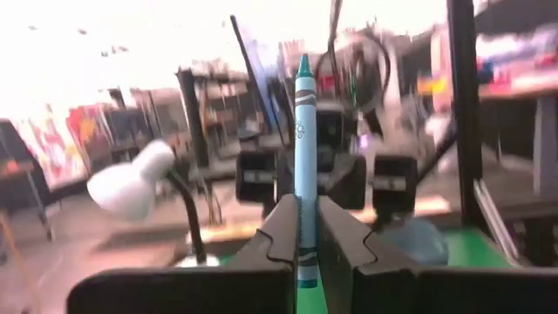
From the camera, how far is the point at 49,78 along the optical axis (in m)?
3.611

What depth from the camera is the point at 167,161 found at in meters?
0.570

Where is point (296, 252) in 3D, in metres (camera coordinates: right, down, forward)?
(0.004, 0.022, 0.068)

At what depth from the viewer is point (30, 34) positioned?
3446 mm

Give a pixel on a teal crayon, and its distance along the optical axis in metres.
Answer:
(303, 166), 0.108 metres

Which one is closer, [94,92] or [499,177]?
[499,177]

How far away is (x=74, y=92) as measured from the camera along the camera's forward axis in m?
3.703

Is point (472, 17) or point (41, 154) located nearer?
point (472, 17)

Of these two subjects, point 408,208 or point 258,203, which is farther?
point 258,203

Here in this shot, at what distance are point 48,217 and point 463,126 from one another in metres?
4.969

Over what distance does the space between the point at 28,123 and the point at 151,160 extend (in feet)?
14.349

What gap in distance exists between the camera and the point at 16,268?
292.6 centimetres

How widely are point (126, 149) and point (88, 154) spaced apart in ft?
1.664

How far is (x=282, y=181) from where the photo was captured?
0.294 m

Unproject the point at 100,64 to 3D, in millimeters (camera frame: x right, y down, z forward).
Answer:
(-2380, -1245, 3680)

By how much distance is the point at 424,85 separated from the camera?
302.6 cm

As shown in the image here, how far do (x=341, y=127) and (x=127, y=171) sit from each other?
441 millimetres

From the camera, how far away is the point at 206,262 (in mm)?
643
